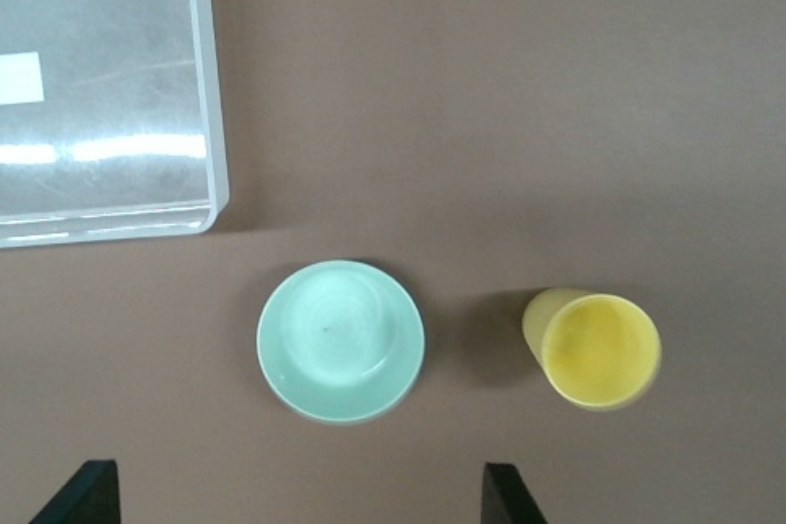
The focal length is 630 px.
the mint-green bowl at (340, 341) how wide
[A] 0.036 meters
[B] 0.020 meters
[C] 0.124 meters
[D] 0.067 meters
C

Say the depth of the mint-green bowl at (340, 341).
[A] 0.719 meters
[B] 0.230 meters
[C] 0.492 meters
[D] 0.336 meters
C

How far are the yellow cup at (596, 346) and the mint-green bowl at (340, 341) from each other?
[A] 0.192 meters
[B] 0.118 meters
A

